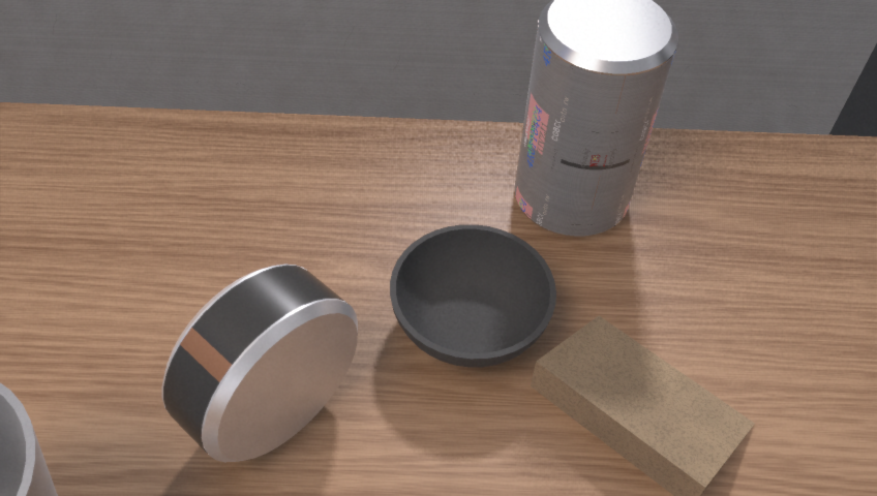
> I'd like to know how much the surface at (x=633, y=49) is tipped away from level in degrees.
0
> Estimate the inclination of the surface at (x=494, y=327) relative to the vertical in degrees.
90
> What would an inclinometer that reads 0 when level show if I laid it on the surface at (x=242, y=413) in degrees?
90
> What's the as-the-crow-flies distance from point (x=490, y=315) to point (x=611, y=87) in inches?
5.1
